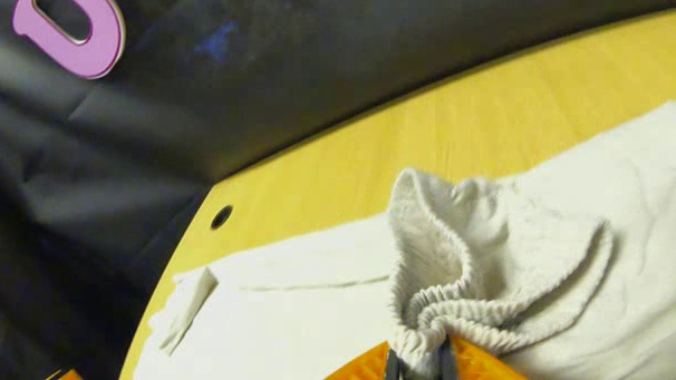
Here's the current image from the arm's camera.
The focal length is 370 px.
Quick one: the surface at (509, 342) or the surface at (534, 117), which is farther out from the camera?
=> the surface at (534, 117)
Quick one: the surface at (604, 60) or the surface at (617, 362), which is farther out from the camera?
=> the surface at (604, 60)
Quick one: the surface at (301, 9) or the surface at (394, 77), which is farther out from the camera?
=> the surface at (394, 77)
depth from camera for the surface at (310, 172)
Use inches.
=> Somewhere near 20.4 inches.
